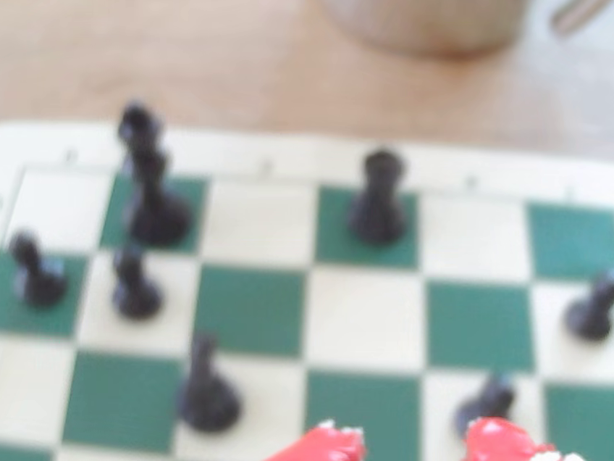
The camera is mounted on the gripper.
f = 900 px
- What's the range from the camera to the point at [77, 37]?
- About 14.8 inches.
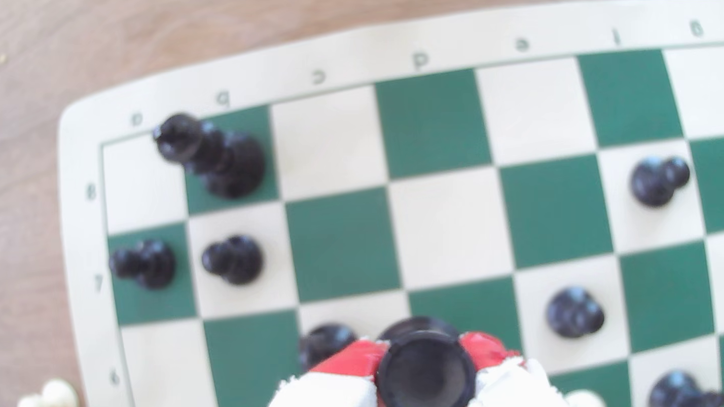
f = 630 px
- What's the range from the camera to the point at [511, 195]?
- About 8.4 inches.
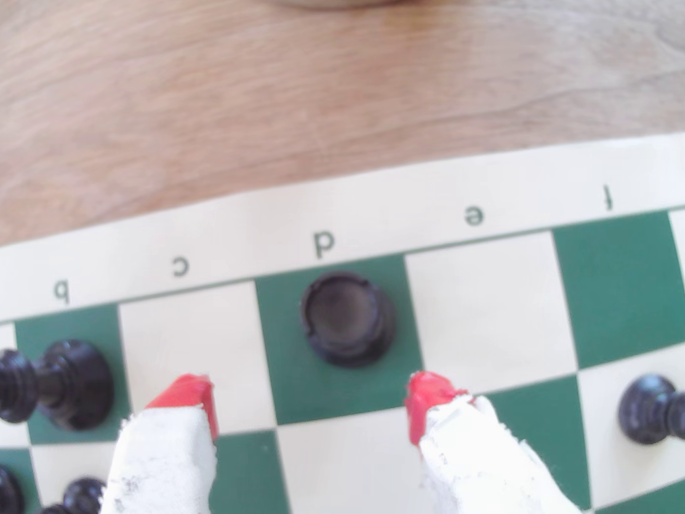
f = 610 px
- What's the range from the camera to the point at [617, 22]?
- About 6.3 inches.
